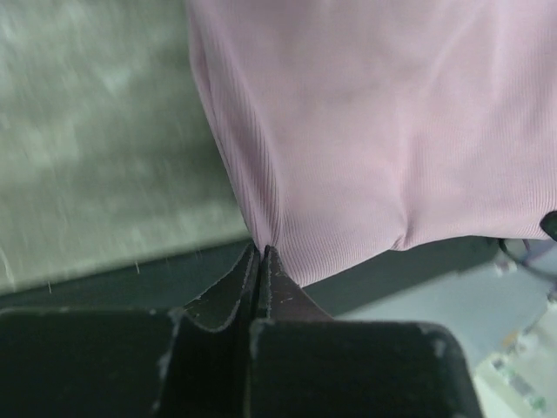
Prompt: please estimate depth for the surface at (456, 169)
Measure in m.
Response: about 0.191 metres

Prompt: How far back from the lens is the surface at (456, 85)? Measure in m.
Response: about 0.182 metres

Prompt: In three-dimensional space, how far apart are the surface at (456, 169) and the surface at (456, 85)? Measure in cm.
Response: about 4.5 centimetres

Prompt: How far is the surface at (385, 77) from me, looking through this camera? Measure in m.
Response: about 0.169 metres

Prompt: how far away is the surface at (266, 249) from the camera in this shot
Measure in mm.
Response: about 135 millimetres

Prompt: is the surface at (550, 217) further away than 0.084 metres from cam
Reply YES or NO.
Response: YES

